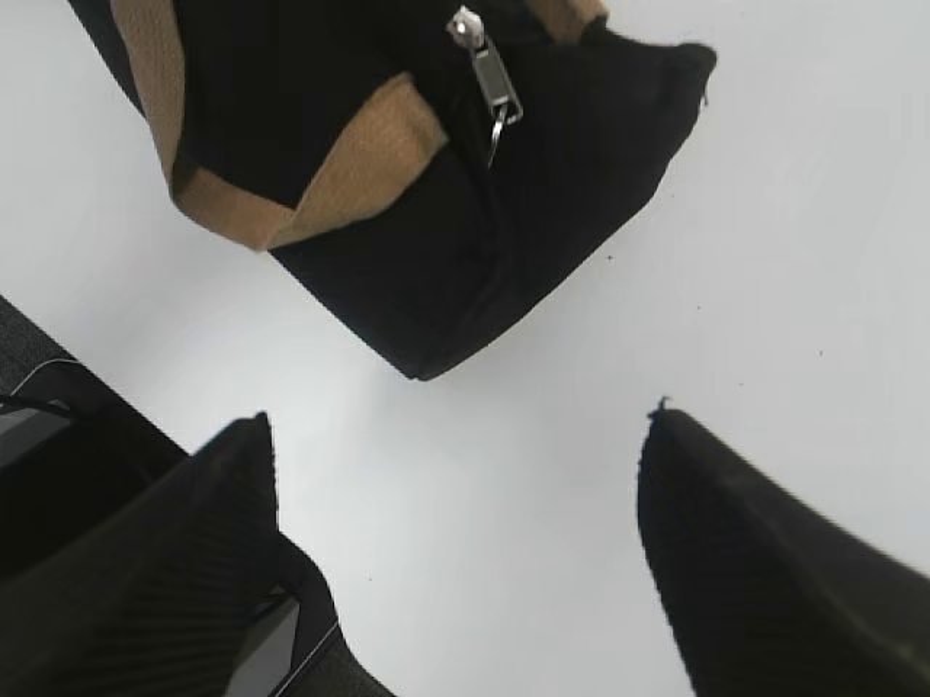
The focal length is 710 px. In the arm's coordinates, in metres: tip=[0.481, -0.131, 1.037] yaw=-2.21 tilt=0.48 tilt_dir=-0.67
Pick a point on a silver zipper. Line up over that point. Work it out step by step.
Silver zipper: pixel (467, 28)
Spot straight below the gripper: (444, 396)
Offset right in the image ≈ 0.005 m
Offset up in the image ≈ 0.109 m
Image right, in the arm's axes = (cos(yaw), sin(yaw)) = (cos(-2.21), sin(-2.21)) = (-0.597, -0.803)
Image up, in the arm's axes = (-sin(yaw), cos(yaw)) = (0.803, -0.597)
Move = offset right × image right + offset up × image up = 0.005 × (-0.597, -0.803) + 0.109 × (0.803, -0.597) = (0.085, -0.069) m
New position = tip + move = (0.481, -0.131) + (0.085, -0.069) = (0.566, -0.200) m
Distance to move = √(0.085² + (-0.069)²) = 0.109 m
Lined up already (within 0.02 m)? 0.109 ≥ 0.02, so no
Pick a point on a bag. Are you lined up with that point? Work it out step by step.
Bag: pixel (350, 122)
Spot straight below the gripper: (444, 396)
Offset right in the image ≈ -0.028 m
Offset up in the image ≈ 0.089 m
Image right, in the arm's axes = (cos(yaw), sin(yaw)) = (cos(-2.21), sin(-2.21)) = (-0.597, -0.803)
Image up, in the arm's axes = (-sin(yaw), cos(yaw)) = (0.803, -0.597)
Move = offset right × image right + offset up × image up = -0.028 × (-0.597, -0.803) + 0.089 × (0.803, -0.597) = (0.088, -0.031) m
New position = tip + move = (0.481, -0.131) + (0.088, -0.031) = (0.569, -0.162) m
Distance to move = √(0.088² + (-0.031)²) = 0.093 m
Lined up (within 0.02 m)? 0.093 ≥ 0.02, so no
